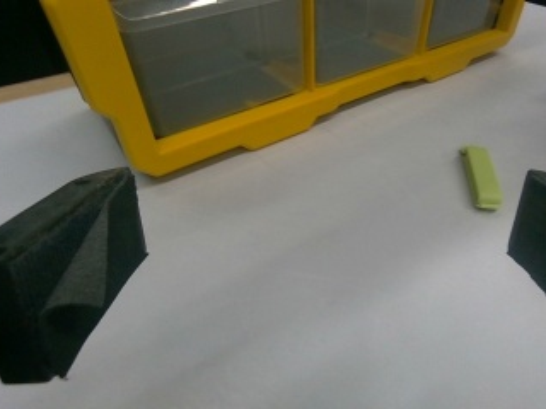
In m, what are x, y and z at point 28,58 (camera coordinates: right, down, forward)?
(-0.277, -0.167, 0.449)

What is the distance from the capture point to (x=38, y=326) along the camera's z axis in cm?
6.2

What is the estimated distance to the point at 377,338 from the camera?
0.156 metres

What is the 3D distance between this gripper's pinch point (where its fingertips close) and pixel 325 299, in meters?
0.083

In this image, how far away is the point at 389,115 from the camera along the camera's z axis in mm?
298

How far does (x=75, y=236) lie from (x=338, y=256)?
142 mm

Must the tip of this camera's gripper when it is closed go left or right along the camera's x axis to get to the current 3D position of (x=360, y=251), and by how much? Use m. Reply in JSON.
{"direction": "right", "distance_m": 0.032}

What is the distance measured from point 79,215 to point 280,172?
185 mm

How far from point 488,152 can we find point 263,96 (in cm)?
15.9

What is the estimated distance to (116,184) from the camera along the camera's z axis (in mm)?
83

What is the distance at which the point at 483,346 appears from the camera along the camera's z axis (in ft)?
0.485

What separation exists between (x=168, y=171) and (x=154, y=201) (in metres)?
0.022

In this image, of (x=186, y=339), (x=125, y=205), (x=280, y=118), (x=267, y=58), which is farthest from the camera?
(x=280, y=118)

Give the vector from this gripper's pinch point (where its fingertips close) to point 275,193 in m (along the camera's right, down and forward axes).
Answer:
(-0.013, -0.002, 0.127)

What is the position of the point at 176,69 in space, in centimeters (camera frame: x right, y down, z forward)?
(-5.4, -7.7, 21.7)

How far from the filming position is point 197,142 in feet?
0.792

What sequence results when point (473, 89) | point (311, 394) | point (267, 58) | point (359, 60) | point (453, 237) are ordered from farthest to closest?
1. point (473, 89)
2. point (359, 60)
3. point (267, 58)
4. point (453, 237)
5. point (311, 394)

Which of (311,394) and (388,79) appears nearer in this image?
(311,394)

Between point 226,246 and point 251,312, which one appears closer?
point 251,312

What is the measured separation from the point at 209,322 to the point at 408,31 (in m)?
0.276

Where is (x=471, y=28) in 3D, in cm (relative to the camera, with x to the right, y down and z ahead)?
(19.3, -17.1, 33.9)

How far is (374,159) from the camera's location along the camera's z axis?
10.01 inches

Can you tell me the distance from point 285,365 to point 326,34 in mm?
217

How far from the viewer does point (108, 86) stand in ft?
0.645

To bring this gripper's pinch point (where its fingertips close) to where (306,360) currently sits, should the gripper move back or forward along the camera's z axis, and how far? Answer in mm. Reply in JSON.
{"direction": "forward", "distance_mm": 45}

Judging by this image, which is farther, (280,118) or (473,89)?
(473,89)

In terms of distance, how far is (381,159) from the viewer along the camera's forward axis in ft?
0.833
